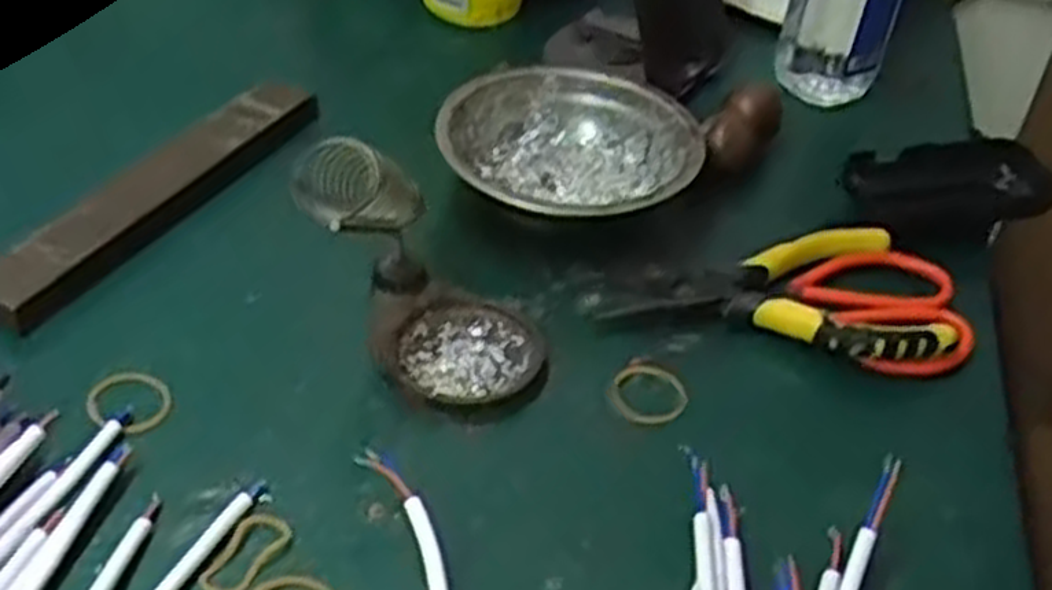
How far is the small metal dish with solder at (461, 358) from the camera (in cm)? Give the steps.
Edge pixels: (394, 352), (545, 352)
Actual size ~ 6.4 cm
Apparent size = 545 - 394 = 151 px
Focal length ~ 1090 px
Distance = focal length * actual size / apparent size = 1090 * 6.4 / 151 = 46.2 cm
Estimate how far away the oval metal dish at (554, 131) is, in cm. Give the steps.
Edge pixels: (434, 131), (707, 152)
Actual size ~ 13.7 cm
Apparent size = sqrt((707 - 434)**2 + (152 - 131)**2) = 274 px
Distance = focal length * actual size / apparent size = 1090 * 13.7 / 274 = 54.5 cm
